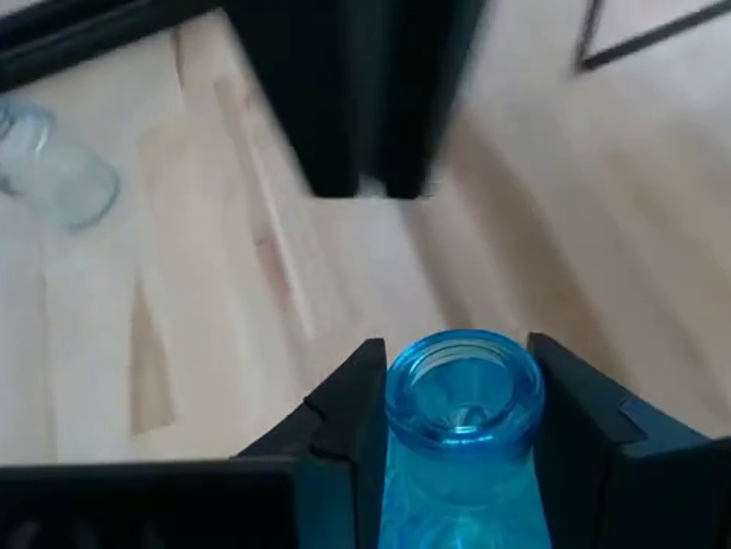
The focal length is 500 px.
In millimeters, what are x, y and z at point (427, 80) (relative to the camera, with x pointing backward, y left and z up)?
(-89, -11, 35)

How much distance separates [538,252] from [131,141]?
337mm

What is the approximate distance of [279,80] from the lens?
7.6 cm

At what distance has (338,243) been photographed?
345 mm

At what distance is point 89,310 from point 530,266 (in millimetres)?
310

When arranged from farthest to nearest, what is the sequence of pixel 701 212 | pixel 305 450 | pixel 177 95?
1. pixel 177 95
2. pixel 701 212
3. pixel 305 450

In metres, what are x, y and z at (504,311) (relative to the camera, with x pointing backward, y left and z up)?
(-0.301, -0.087, -0.023)

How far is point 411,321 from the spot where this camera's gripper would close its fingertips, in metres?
0.205

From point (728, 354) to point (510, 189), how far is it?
163 mm

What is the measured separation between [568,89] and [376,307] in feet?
0.699

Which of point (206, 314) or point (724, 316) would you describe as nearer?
point (724, 316)

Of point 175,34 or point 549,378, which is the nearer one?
point 549,378

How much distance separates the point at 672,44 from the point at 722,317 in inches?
8.23

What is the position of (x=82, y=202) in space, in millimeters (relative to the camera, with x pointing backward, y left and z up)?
(-384, 209, 54)

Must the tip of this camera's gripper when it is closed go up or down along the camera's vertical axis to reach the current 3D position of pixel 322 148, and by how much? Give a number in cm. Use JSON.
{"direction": "up", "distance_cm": 3.8}

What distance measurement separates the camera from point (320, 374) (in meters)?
0.313

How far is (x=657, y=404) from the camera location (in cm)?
26.3

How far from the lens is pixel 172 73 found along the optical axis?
0.443 m

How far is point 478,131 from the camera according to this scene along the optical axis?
35.4 centimetres

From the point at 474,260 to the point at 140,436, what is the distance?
9.48 inches

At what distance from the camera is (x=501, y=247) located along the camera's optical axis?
1.041 ft

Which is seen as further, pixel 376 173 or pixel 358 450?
pixel 376 173

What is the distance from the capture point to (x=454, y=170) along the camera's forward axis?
0.346 m

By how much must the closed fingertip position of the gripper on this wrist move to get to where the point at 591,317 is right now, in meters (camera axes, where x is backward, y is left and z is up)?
(-0.180, -0.117, -0.007)

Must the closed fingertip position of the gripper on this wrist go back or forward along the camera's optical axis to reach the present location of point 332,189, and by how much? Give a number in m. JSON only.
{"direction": "back", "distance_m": 0.029}

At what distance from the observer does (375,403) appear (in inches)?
3.26

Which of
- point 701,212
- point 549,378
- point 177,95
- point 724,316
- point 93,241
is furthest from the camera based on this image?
point 177,95
